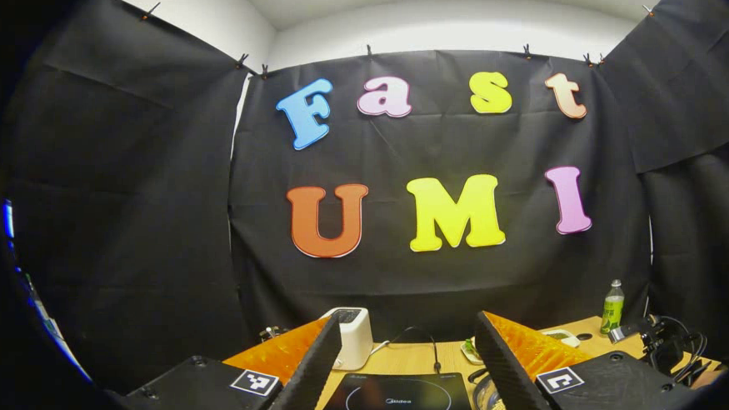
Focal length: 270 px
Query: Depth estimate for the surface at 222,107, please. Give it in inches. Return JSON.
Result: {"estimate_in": 42.0}
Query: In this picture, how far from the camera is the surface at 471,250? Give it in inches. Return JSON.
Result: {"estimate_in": 34.9}
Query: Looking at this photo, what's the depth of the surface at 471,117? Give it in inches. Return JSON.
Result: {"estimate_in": 39.5}
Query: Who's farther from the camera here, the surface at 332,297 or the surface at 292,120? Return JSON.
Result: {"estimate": "surface at 292,120"}
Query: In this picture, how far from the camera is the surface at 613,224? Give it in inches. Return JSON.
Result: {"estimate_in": 28.8}
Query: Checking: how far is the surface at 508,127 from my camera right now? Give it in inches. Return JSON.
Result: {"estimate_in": 37.6}
